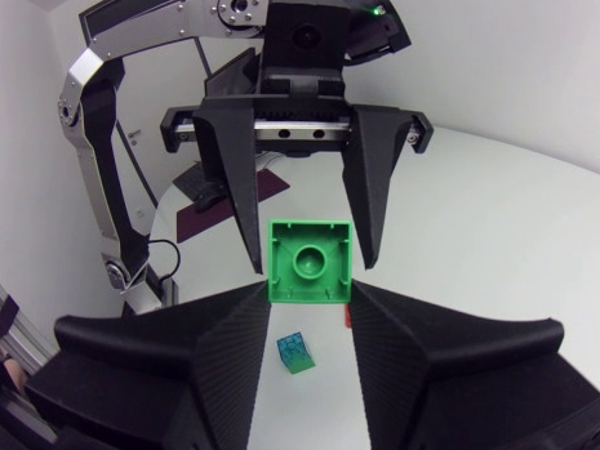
Q1. Could you check if point (292, 387) is closer to the camera than 60 cm? Reply YES or NO.
A1. YES

Q2. How much farther from the viewer is point (391, 194) than point (303, 8)?
A2. Looks like 48.9 cm.

Q3. Could you check if point (160, 54) is closer to the camera than 130 cm? Reply YES or NO.
A3. NO

Q4. I'd like the distance from the camera to point (150, 179).
A4. Depth: 269.1 cm.

Q5. closest to cam between point (541, 155) and point (297, 368)?
A5. Point (297, 368) is closest.

Q6. How far off is point (160, 54) from point (292, 387)?
A6. The distance is about 288.3 cm.

Q7. Measure point (303, 8) to point (297, 368), straight line.
A7. ~34.8 cm

